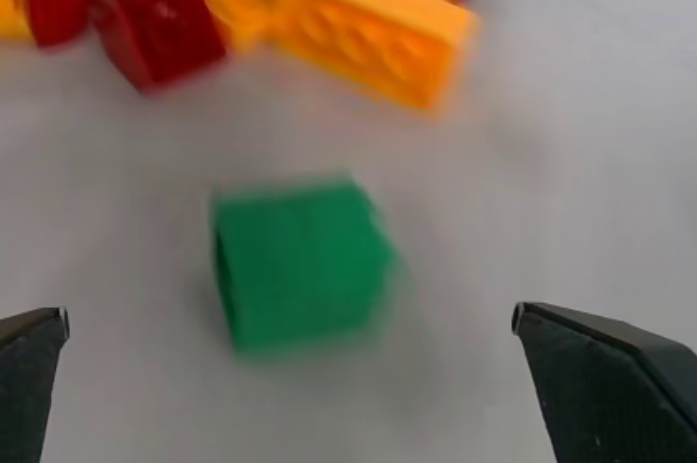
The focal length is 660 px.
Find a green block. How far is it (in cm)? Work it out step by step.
Position in the image: (300, 260)
Opposite edges: (296, 188), (315, 341)
Size in pixels = √((315 - 296)² + (341 - 188)²) = 154 px
Actual size ≈ 3.9 cm
Distance = focal length · actual size / size in pixels = 660 · 3.9 / 154 = 16.7 cm
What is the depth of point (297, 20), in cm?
22.4
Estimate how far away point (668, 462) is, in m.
0.066
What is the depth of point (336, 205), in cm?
16.3
